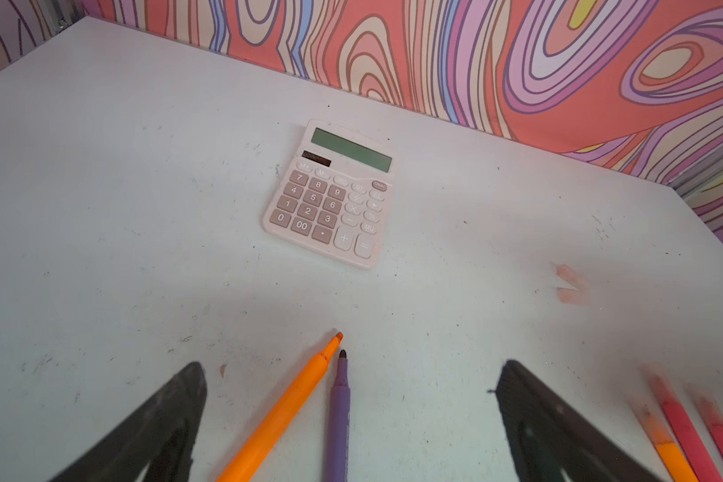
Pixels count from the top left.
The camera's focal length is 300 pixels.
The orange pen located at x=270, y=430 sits 0.194 m from the camera.
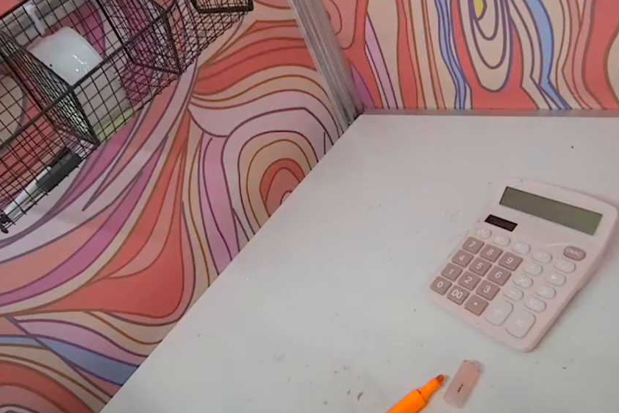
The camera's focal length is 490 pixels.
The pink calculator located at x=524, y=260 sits 0.451 m from the camera.
